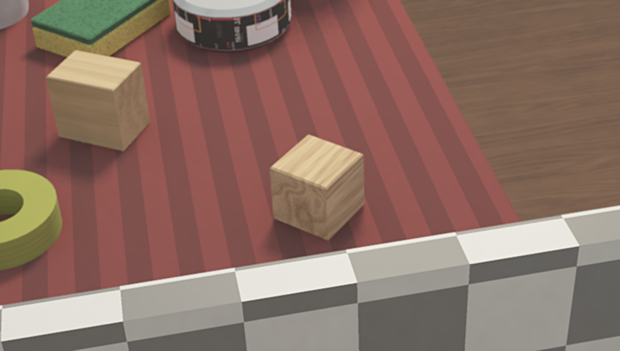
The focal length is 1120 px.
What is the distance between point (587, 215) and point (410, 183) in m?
0.211

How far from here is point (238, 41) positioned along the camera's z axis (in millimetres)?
793

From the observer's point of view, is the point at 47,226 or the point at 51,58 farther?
the point at 51,58

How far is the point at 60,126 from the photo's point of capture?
72.0 cm

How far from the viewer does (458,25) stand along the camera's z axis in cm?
212.7

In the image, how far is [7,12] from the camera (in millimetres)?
840

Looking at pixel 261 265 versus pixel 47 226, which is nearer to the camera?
pixel 261 265

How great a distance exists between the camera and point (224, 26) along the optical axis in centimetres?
78.5

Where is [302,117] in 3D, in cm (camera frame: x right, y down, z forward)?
(-0.5, -3.8, 73.3)

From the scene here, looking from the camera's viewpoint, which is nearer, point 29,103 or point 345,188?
point 345,188

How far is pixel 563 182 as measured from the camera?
1730 millimetres

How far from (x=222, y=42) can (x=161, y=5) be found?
0.073 metres

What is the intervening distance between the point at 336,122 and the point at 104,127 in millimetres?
148

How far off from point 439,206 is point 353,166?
6.1 cm

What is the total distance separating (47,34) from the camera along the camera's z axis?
2.631ft

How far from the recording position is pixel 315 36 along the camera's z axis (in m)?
0.816

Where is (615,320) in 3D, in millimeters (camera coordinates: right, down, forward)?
(132, 63, 485)

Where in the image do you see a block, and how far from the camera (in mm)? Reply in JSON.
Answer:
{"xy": [99, 99], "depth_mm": 692}
